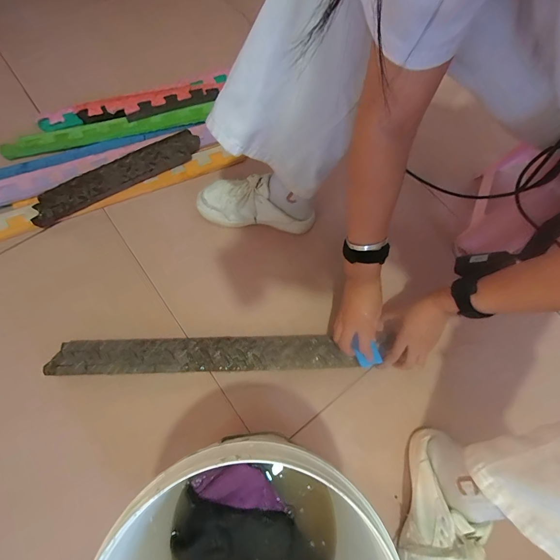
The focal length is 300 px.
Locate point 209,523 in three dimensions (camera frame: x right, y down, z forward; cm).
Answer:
(-9.7, 33.2, 40.8)

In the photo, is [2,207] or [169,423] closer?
[169,423]

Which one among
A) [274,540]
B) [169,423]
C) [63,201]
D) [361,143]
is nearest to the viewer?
[361,143]

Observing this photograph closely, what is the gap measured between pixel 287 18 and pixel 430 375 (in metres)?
0.56

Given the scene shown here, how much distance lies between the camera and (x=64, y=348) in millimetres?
503

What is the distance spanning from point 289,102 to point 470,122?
405 mm

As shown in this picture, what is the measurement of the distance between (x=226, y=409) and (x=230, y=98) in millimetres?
465

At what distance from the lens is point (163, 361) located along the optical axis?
1.646 feet

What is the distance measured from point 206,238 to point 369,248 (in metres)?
0.36

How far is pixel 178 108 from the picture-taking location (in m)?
0.69

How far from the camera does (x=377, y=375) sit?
0.54 m

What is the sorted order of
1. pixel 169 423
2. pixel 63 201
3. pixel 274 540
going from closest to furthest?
pixel 274 540 < pixel 169 423 < pixel 63 201

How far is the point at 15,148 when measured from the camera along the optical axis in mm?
626

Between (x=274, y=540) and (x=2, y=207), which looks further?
(x=2, y=207)

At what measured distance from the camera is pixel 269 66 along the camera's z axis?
0.35m

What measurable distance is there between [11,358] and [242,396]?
44.5 cm

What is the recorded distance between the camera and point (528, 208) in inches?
18.94

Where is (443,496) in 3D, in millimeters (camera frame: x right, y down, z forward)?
(220, 292, 404)

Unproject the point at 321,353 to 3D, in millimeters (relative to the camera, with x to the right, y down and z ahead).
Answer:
(72, 129, 524)

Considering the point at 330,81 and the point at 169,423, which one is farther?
the point at 169,423

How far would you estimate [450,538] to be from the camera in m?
0.39

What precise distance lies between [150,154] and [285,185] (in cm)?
30.3

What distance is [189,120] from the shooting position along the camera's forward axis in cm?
68.4
